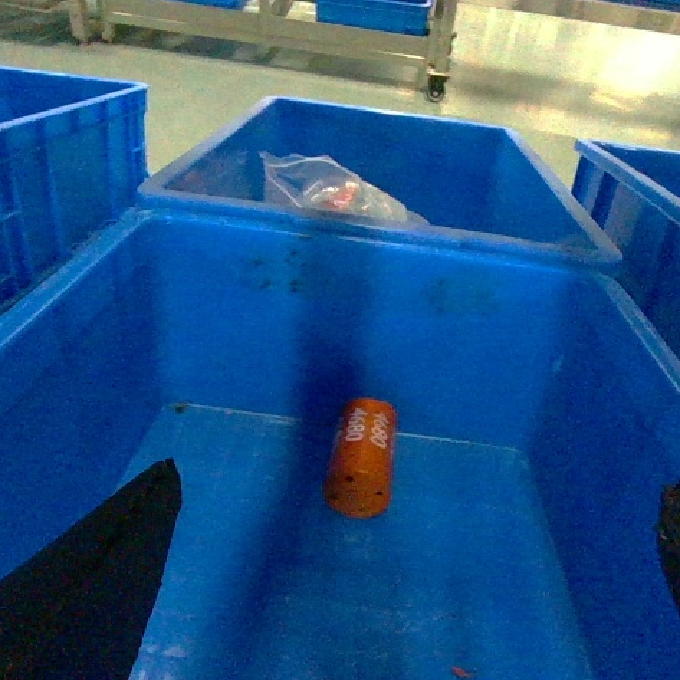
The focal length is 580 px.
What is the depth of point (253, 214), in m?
0.405
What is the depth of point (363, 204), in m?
0.649
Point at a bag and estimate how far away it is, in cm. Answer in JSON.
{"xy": [329, 187], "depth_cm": 63.4}
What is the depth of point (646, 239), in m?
0.599
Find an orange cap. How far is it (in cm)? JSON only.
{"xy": [363, 453], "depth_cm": 39.7}
